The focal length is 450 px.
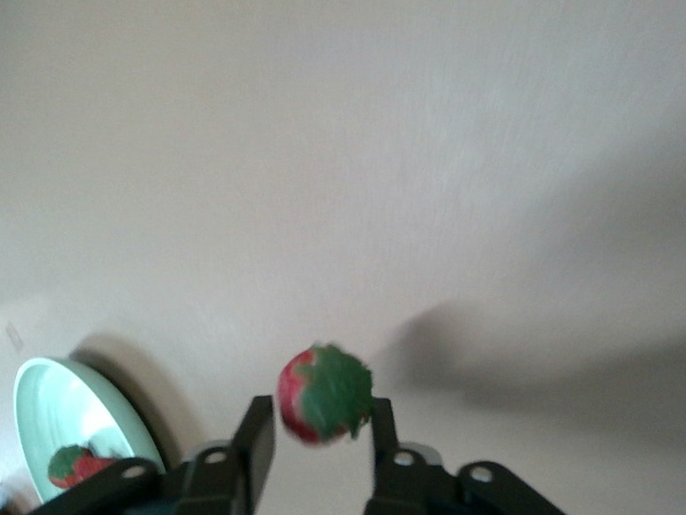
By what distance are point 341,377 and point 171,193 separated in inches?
6.10

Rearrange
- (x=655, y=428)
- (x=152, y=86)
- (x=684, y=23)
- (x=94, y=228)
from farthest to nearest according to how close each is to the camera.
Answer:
(x=94, y=228) > (x=152, y=86) > (x=655, y=428) > (x=684, y=23)

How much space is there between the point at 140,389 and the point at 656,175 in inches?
12.23

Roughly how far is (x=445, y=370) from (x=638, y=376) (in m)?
0.07

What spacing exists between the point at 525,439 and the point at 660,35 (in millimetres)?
137

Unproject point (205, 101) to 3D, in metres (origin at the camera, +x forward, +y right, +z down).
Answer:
(0.215, -0.066, -0.075)

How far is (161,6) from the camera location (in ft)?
0.72

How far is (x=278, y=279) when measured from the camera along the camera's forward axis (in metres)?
0.21

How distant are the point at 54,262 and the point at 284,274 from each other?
0.22m

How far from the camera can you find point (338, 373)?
142 mm

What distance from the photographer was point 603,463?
14.9cm

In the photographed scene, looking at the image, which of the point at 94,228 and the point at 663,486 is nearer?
the point at 663,486

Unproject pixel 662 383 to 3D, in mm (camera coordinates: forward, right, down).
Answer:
(135, 100, 39)

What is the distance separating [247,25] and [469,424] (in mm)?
191

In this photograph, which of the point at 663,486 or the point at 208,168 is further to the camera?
the point at 208,168

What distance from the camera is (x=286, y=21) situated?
7.16 inches

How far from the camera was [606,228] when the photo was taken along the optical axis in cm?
13.5

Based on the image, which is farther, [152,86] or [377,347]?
[152,86]

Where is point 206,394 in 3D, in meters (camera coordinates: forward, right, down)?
(0.263, -0.081, 0.081)

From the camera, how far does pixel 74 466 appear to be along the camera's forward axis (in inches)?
12.68

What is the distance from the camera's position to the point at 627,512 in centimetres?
14.8

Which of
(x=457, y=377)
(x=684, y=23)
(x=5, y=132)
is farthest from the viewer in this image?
(x=5, y=132)

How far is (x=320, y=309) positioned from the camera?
203 mm
